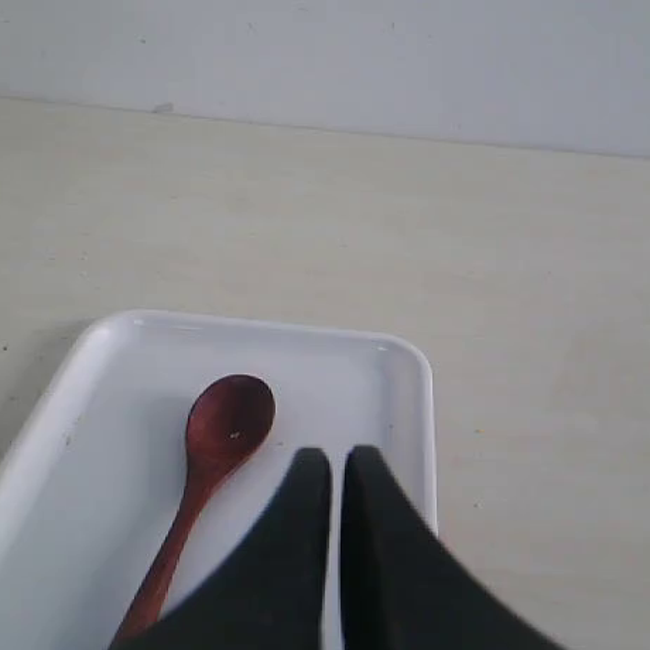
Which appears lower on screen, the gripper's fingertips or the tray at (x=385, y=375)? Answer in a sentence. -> The gripper's fingertips are lower in the photo.
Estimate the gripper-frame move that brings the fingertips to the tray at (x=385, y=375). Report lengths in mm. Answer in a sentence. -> In the end effector's own frame, reaching the tray at (x=385, y=375) takes a move of 25 mm right, 101 mm down and 255 mm forward.
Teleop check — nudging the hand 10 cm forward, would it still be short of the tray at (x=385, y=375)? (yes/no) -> yes
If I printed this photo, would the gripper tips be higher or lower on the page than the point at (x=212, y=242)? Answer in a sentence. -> In the photo, the gripper tips appear lower than the point at (x=212, y=242).
